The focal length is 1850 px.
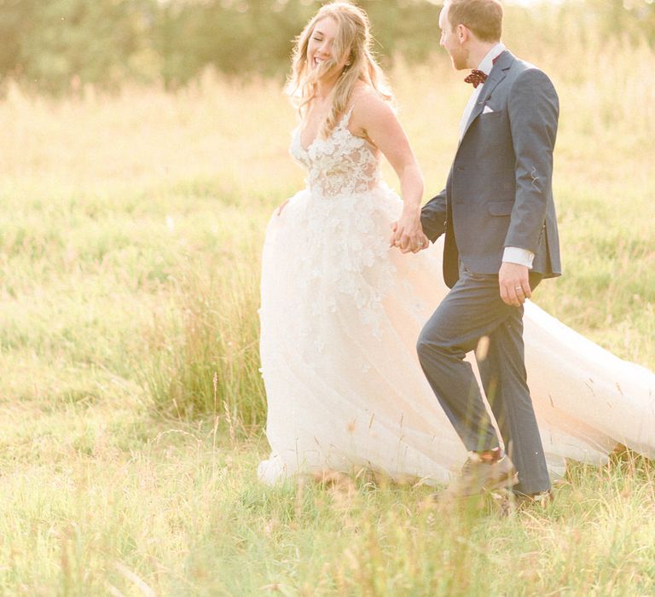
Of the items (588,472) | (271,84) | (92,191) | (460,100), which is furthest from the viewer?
(271,84)

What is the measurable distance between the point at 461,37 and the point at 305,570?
2.45m

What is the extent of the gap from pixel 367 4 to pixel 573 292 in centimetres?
4066

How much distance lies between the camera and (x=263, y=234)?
14.5 m

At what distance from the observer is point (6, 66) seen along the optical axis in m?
56.0

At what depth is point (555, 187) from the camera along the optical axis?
18.7 meters

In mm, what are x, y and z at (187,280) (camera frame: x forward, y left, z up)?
(11187, 850, 111)

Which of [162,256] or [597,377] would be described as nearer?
[597,377]

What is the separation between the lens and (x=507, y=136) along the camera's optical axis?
23.7 feet

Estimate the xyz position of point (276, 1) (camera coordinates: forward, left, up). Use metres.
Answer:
(53.87, 1.48, 8.67)

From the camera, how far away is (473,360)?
29.3 feet

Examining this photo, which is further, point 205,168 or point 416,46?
point 416,46

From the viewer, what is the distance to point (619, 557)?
6.52 metres

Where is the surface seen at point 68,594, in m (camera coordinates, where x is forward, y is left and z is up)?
(5.43, 0.76, -0.87)

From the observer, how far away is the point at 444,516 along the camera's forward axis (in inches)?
234

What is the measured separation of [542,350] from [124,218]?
393 inches

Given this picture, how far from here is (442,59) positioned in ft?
112

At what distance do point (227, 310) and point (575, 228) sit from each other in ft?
21.3

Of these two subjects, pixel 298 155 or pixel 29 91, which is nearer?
pixel 298 155

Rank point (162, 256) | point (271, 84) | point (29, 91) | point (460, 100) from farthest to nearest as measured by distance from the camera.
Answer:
1. point (29, 91)
2. point (271, 84)
3. point (460, 100)
4. point (162, 256)

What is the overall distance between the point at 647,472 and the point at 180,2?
48.7 metres

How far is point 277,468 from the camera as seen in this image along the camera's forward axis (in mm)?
8570

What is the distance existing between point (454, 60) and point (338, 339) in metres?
1.65
